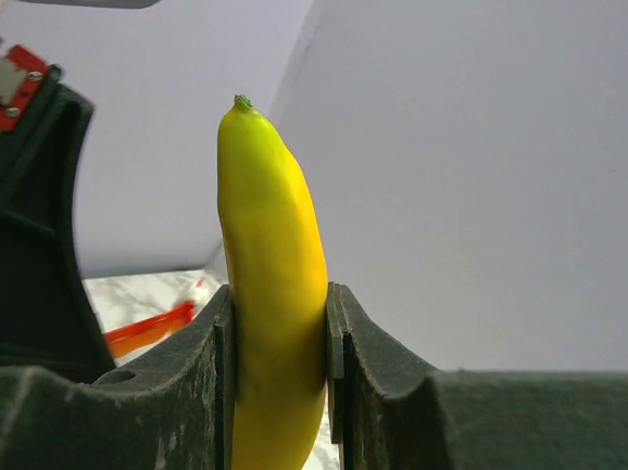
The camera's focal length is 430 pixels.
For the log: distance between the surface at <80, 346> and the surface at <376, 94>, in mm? About 690mm, straight-line.
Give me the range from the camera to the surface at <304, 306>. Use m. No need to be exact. 0.11m, roughly.
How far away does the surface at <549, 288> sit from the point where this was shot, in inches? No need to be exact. It's roughly 24in from the lens.
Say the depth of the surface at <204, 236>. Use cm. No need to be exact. 86cm, roughly.
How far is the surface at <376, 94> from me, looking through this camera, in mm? 742mm, roughly.
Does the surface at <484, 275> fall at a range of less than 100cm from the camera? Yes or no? Yes
